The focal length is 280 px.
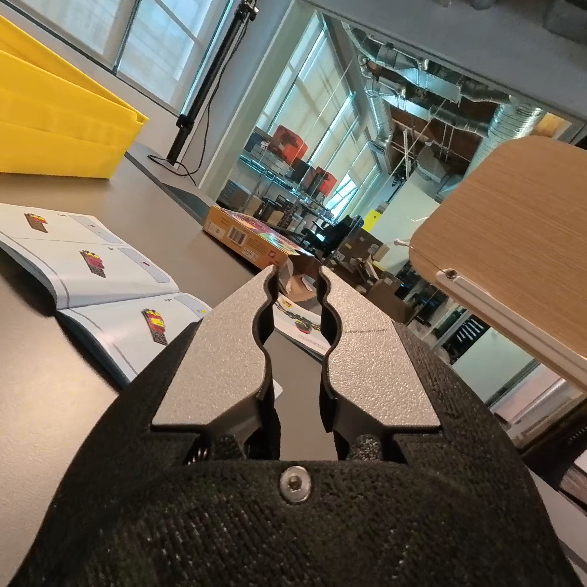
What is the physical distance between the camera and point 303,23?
9.729 feet

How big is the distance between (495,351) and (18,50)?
4842 millimetres

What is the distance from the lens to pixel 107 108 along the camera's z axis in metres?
0.314

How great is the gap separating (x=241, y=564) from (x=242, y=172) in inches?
182.08

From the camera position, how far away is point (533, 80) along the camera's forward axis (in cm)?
205.4

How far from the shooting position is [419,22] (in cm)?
235.2

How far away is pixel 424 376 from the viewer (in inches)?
2.93

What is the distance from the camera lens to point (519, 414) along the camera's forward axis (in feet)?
10.785

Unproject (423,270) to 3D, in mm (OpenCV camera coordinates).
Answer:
(169, -31, 353)

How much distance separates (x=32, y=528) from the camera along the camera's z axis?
99 millimetres

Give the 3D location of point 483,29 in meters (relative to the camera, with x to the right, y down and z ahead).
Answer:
(1.518, -2.114, 2.164)

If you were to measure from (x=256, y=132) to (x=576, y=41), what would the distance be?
2.991 m

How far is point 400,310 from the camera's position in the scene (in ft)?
8.904

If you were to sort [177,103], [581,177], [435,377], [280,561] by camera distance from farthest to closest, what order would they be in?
[177,103] → [581,177] → [435,377] → [280,561]

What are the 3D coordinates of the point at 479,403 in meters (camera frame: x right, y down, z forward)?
(0.047, 0.027, 0.068)

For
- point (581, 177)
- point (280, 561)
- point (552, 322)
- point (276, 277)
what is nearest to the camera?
point (280, 561)

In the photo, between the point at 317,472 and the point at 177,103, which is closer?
the point at 317,472

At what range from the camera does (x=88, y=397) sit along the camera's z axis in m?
0.145

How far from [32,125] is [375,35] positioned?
11.529ft

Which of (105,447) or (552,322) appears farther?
(552,322)

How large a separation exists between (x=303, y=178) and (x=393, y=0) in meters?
2.341

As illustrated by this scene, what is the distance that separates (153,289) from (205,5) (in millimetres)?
3712
